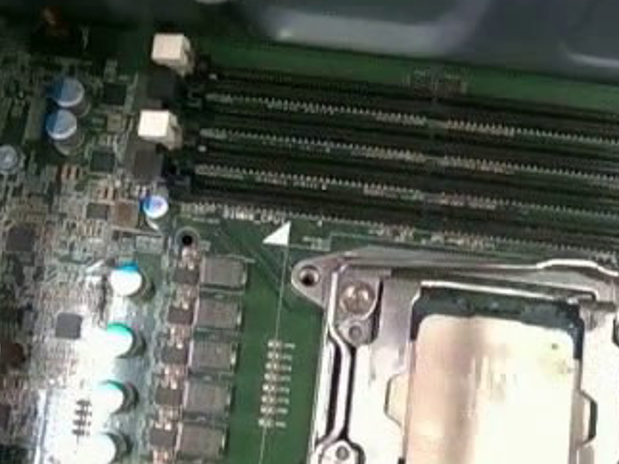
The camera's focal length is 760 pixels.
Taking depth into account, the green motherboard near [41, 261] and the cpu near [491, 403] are 12.1 cm apart.
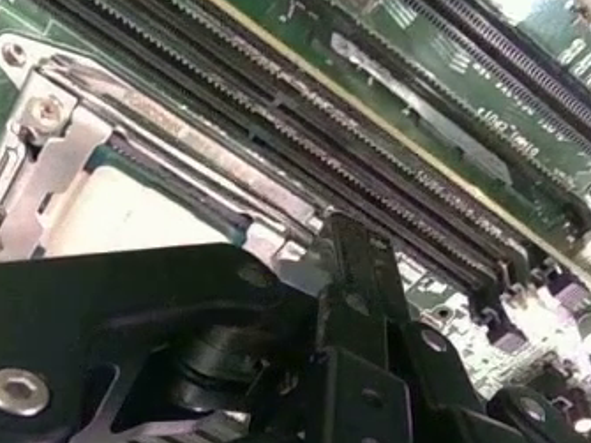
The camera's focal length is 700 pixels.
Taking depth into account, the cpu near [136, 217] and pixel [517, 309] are 9.9 cm apart.
